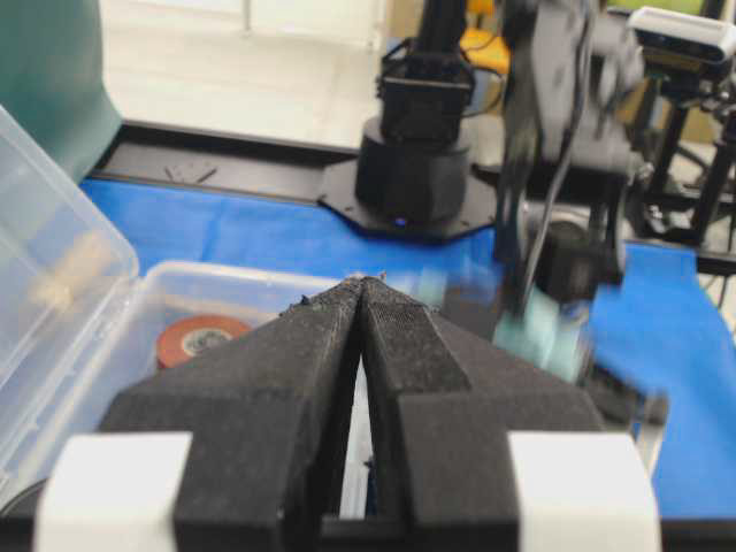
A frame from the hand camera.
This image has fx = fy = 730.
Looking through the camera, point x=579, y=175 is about 38.4 cm away.
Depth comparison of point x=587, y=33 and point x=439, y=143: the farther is point x=439, y=143.
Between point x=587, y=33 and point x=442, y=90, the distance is 25.7 cm.
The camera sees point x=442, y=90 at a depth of 64.8 cm.
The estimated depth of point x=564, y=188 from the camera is 38.9 cm.
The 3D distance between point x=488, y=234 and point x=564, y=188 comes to 33.2 cm.
